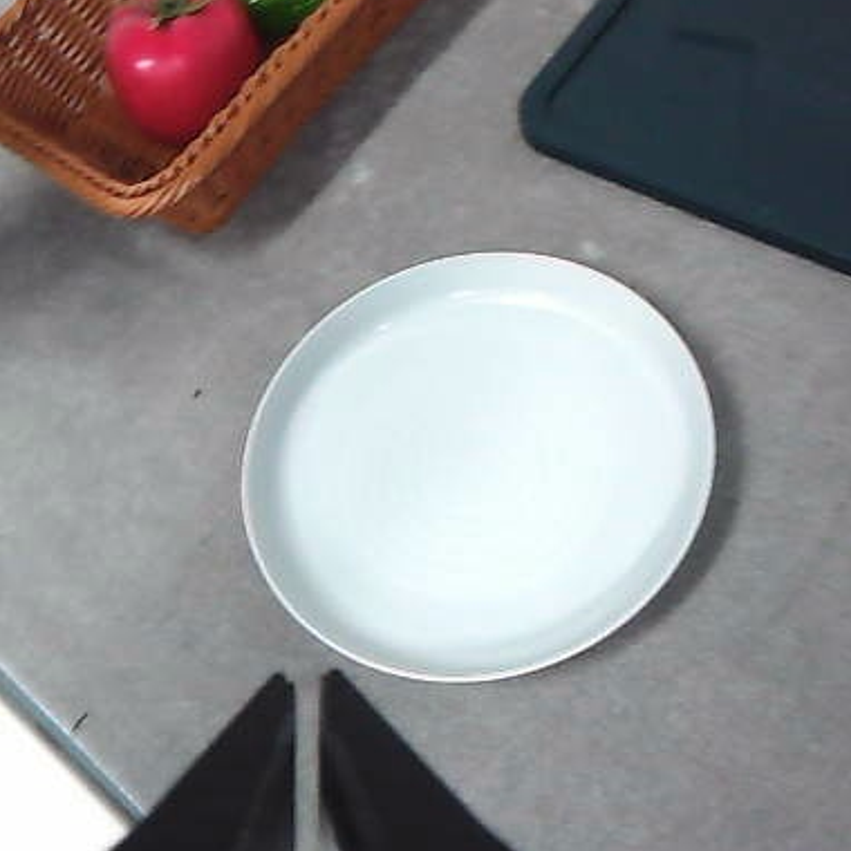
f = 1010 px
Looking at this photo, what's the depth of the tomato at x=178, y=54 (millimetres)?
about 464 millimetres
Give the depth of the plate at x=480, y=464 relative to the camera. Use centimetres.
about 40.6 centimetres
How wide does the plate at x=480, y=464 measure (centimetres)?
about 18.5 centimetres
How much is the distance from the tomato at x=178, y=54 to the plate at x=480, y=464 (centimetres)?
about 23.5 centimetres
